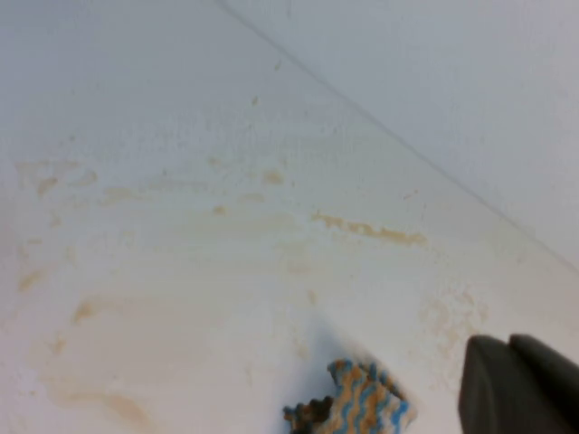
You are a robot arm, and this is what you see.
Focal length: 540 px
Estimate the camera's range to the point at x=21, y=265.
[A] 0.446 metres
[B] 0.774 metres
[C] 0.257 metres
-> [A]
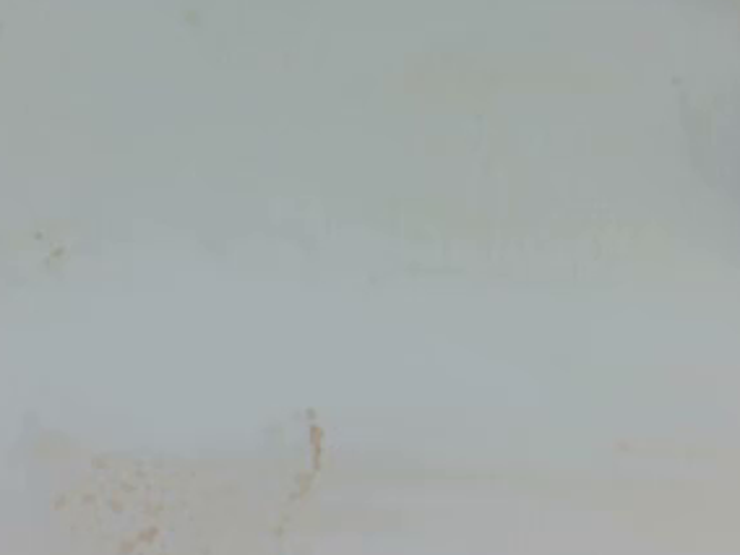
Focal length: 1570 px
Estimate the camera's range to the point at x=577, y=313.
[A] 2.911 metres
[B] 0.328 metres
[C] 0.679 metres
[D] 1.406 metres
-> [B]
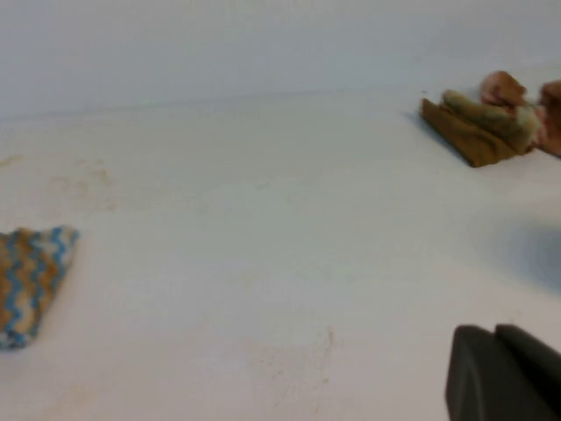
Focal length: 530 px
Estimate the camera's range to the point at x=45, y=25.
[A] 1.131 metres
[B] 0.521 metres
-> [B]
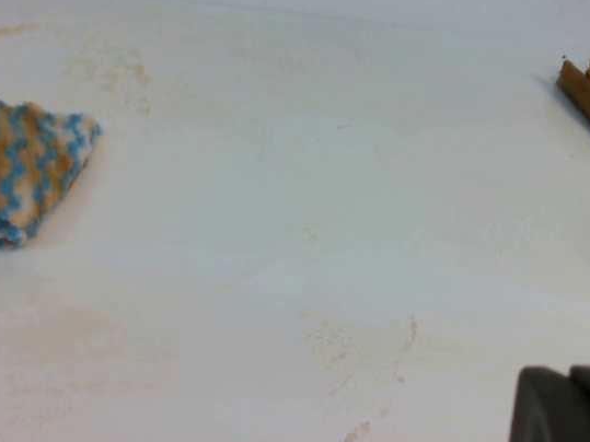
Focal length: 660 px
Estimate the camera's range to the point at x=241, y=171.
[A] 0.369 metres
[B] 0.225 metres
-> [A]
